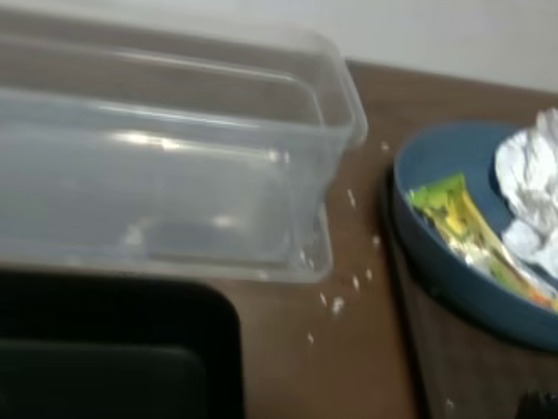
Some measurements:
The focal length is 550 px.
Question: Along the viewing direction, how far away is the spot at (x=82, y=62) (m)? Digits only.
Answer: 0.355

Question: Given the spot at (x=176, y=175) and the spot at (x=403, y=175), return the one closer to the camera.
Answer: spot at (x=176, y=175)

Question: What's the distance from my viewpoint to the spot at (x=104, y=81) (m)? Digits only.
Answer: 0.364

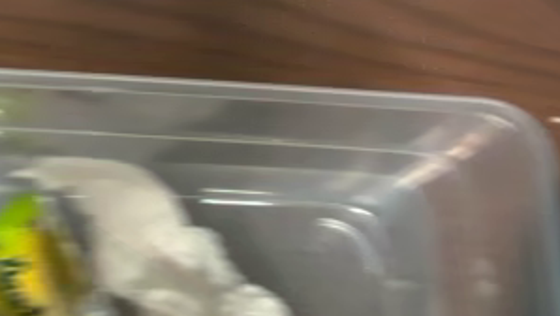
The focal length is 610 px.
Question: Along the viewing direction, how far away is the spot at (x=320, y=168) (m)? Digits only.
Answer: 0.273

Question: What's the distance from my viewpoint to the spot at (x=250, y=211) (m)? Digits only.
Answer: 0.265

